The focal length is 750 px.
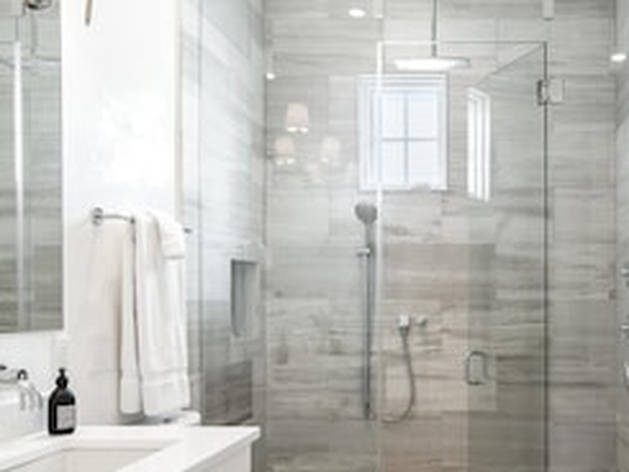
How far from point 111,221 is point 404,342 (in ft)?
4.98

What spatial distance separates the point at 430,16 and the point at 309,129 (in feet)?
2.48

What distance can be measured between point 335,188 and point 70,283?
5.11 ft

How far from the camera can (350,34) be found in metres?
3.61

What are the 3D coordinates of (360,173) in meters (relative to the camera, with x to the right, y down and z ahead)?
(0.24, -0.28, 3.54)

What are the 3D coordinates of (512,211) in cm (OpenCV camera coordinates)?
(85, -10, 313)

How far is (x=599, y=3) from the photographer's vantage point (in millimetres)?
3344

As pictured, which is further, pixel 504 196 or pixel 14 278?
pixel 504 196

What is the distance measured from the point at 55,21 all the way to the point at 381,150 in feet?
5.18

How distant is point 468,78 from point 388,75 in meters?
0.37

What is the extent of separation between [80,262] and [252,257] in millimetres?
1337

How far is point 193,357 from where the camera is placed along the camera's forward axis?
3.05 meters

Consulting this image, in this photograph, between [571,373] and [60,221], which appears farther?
[571,373]

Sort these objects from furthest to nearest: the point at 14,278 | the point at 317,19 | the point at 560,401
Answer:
1. the point at 317,19
2. the point at 560,401
3. the point at 14,278

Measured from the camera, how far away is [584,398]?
9.69 ft

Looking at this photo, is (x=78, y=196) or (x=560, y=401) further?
(x=560, y=401)

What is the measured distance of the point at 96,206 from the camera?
7.86 feet

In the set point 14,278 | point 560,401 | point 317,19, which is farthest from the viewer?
point 317,19

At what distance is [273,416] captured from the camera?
3.50 metres

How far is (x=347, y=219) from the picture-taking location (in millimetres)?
3536

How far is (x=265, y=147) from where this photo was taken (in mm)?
3664

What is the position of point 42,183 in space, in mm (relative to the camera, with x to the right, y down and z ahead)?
(-671, -121, 2151)

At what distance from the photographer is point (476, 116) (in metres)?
3.24
